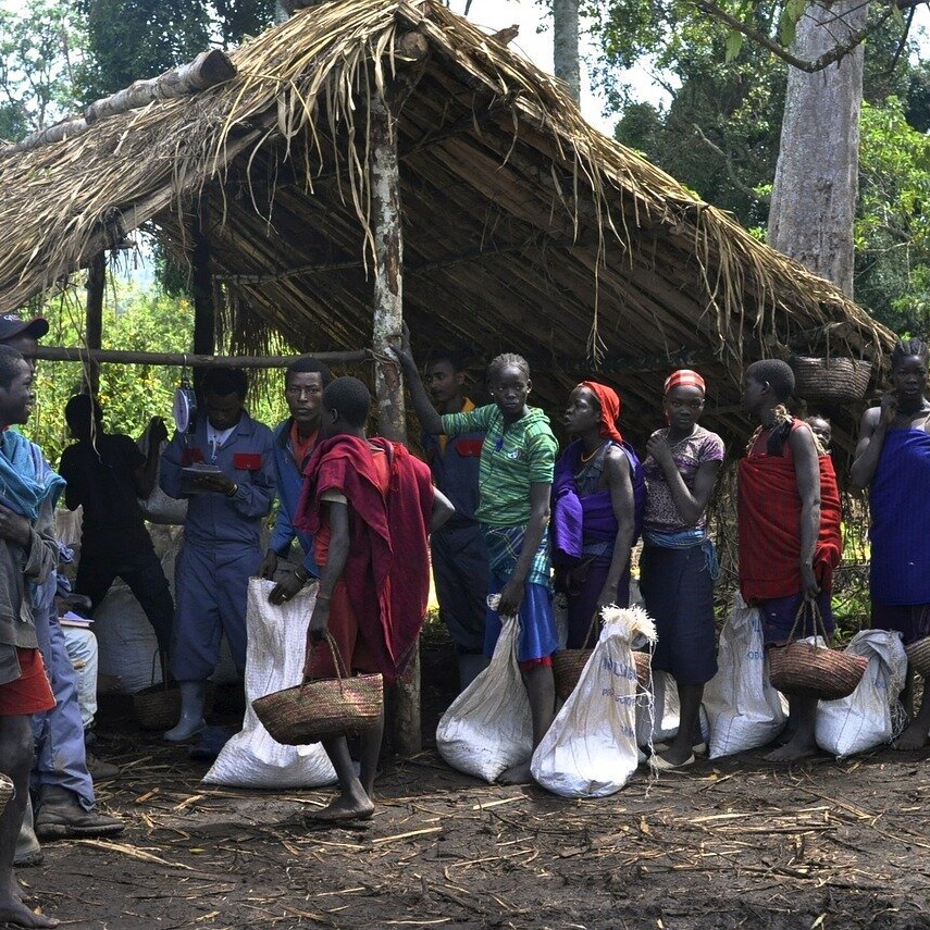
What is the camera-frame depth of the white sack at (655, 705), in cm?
638.3
